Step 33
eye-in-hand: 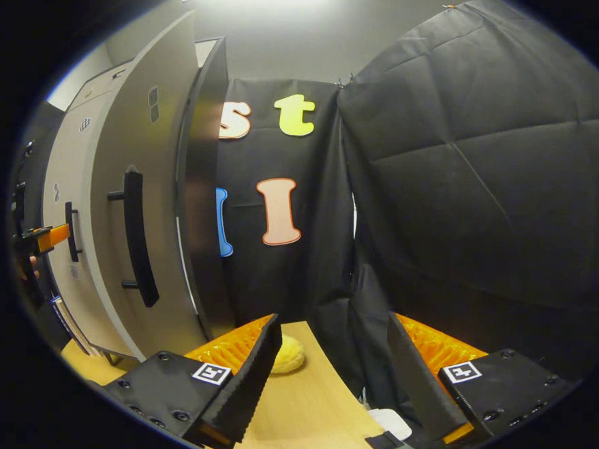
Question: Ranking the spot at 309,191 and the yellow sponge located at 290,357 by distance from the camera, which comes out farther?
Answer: The spot at 309,191

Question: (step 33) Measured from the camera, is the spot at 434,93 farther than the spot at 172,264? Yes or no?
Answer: Yes

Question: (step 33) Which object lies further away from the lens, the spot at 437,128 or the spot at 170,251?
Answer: The spot at 437,128

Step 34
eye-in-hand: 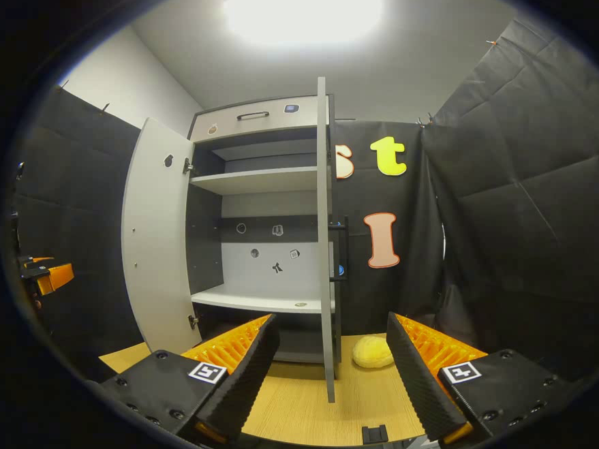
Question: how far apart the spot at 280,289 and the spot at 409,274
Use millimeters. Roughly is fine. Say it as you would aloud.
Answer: Seven hundred eight millimetres

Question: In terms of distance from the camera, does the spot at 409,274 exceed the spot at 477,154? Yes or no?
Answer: Yes

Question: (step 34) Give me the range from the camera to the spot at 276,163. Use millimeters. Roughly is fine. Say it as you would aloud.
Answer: Nine hundred thirty-four millimetres

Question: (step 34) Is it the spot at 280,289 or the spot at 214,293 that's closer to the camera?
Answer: The spot at 214,293

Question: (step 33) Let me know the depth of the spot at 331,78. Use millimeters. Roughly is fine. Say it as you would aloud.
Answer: One thousand forty-eight millimetres

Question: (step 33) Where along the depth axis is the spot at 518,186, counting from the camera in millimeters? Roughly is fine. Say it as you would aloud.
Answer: Two hundred fifty-eight millimetres

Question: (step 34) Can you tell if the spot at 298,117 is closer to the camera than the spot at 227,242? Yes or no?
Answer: Yes

